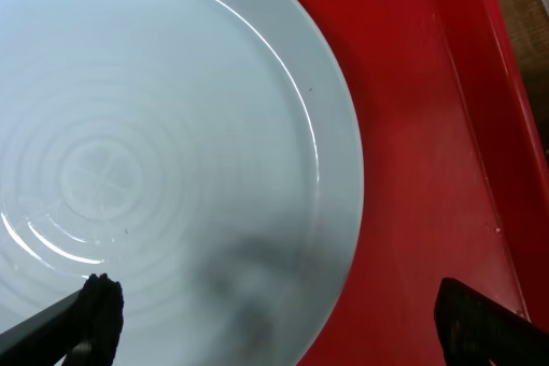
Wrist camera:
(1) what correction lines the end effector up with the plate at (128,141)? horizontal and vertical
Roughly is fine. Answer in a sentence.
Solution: To point right at the plate at (128,141), I need to shift 6 cm left and 3 cm up.
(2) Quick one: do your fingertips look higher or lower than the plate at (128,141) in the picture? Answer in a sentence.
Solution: The fingertips are lower in the picture.
